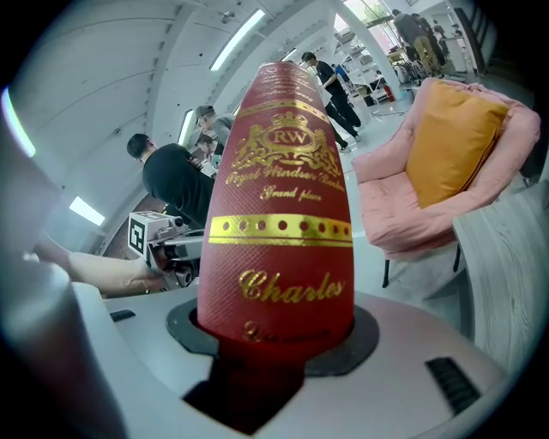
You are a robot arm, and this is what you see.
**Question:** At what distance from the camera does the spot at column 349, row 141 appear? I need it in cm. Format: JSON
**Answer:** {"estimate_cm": 201.1}

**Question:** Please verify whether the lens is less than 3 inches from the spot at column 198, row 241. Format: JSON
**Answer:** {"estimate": false}

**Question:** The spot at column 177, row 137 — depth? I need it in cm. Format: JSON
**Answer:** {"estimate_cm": 289.8}

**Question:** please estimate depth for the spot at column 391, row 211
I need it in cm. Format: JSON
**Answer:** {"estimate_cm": 54.0}

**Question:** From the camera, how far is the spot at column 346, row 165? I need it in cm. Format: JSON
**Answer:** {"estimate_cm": 172.6}

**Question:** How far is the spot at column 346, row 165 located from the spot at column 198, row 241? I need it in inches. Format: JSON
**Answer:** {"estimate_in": 84.1}

